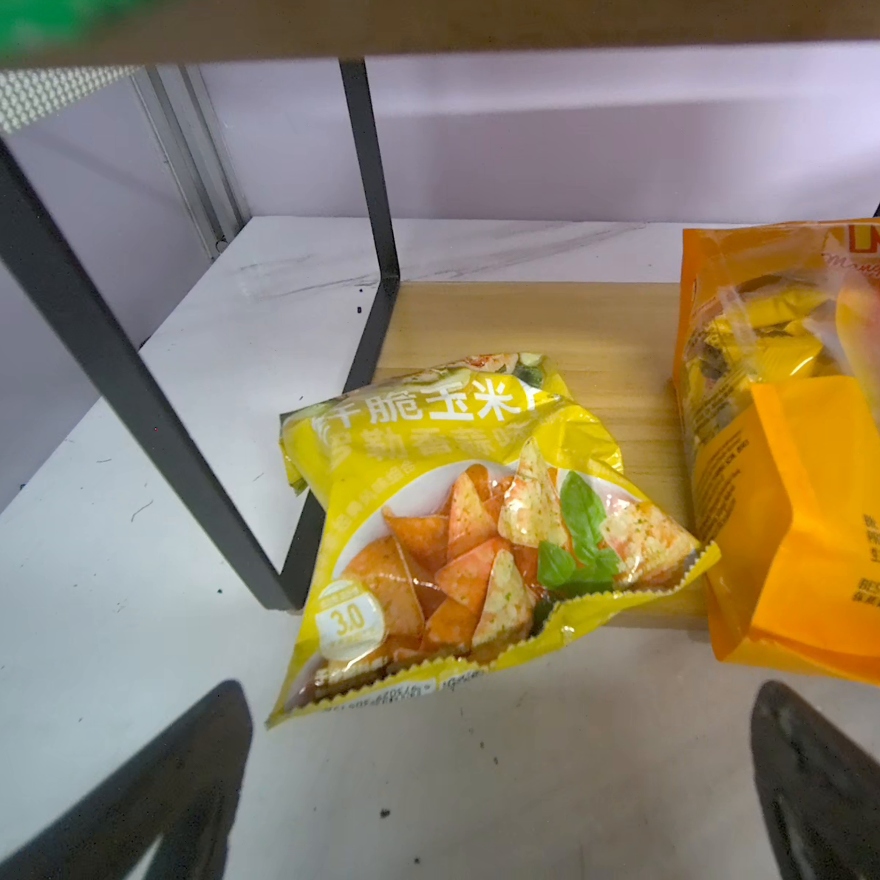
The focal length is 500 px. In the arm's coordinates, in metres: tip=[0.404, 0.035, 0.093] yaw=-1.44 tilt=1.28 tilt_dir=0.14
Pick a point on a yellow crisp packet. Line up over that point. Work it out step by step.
Yellow crisp packet: at (496, 539)
Going straight down, the gripper lands at: (511, 817)
Offset right in the image ≈ -0.002 m
Offset up in the image ≈ 0.051 m
Image right, in the arm's axes = (cos(yaw), sin(yaw)) = (cos(-1.44), sin(-1.44)) = (0.130, -0.991)
Image up, in the arm's axes = (-sin(yaw), cos(yaw)) = (0.991, 0.130)
Move = offset right × image right + offset up × image up = -0.002 × (0.130, -0.991) + 0.051 × (0.991, 0.130) = (0.050, 0.009) m
Target = tip + move = (0.404, 0.035) + (0.050, 0.009) = (0.454, 0.044) m
Length of the move = √(0.050² + 0.009²) = 0.051 m
Already lined up (within 0.02 m)? 0.051 ≥ 0.02, so no
